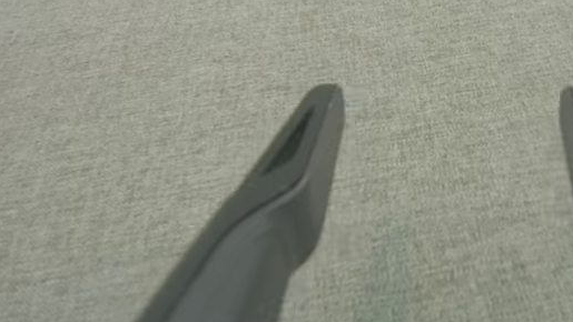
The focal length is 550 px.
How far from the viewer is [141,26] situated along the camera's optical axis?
0.218 meters

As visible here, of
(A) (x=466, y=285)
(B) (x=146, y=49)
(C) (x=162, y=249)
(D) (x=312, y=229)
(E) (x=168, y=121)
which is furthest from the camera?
(B) (x=146, y=49)

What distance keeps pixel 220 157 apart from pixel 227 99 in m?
0.023

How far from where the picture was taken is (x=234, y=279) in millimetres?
74

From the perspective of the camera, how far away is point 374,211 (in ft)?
0.459

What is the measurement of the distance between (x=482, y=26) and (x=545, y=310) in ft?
0.319

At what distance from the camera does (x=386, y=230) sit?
0.136m

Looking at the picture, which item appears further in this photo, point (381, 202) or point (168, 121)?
point (168, 121)

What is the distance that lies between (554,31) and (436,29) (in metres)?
0.040

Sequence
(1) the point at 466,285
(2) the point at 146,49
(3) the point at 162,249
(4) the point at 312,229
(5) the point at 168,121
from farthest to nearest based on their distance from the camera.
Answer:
(2) the point at 146,49, (5) the point at 168,121, (3) the point at 162,249, (1) the point at 466,285, (4) the point at 312,229

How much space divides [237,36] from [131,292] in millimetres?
93

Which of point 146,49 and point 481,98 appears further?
point 146,49

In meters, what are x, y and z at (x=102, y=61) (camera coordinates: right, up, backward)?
(-0.063, 0.036, -0.209)

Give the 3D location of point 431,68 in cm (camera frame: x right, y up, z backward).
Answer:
(4.4, 2.9, -16.5)

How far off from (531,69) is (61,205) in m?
0.138

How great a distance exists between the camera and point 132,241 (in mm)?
155

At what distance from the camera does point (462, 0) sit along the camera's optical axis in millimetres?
182

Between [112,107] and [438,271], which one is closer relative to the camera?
[438,271]

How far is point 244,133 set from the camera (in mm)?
168

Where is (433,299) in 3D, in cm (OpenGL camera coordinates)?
(3.2, -3.1, -12.3)

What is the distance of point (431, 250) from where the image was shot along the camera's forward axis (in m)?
0.129

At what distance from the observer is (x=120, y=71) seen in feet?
0.661

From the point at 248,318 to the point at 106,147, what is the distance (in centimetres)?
11.7
